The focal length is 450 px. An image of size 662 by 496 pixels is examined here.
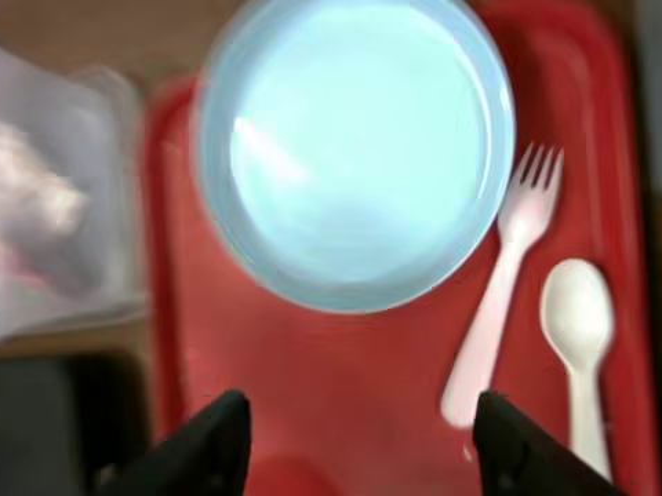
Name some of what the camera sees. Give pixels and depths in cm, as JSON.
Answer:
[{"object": "plate", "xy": [353, 145], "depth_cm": 26.3}]

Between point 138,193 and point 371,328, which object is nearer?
point 371,328

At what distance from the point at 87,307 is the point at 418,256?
0.851 feet

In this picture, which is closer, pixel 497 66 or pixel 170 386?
pixel 497 66

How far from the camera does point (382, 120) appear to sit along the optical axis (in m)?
0.26

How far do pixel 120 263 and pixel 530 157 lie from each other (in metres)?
0.29

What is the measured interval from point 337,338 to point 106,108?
24.4cm

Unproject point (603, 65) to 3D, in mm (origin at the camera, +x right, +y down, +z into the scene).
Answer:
(132, -89, 207)

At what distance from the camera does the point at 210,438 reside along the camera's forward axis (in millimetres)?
73

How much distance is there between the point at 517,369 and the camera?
233 millimetres

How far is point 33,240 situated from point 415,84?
308mm

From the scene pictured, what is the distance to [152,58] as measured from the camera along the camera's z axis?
0.34 metres

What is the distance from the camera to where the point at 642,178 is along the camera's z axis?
0.21 meters

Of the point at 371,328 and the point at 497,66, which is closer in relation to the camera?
the point at 497,66

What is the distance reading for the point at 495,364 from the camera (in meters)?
0.24

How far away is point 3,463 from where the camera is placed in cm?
40.6

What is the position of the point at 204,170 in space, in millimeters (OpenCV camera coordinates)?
(-77, -48, 280)

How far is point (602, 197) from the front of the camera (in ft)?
0.70
